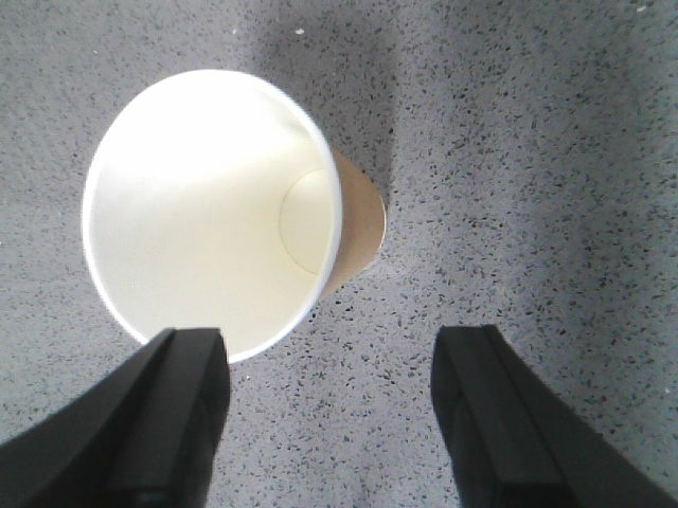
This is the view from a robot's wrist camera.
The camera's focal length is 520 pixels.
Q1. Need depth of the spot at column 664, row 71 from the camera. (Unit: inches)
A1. 9.2

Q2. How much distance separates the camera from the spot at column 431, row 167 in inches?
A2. 10.4

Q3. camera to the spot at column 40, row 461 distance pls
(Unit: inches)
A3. 2.5

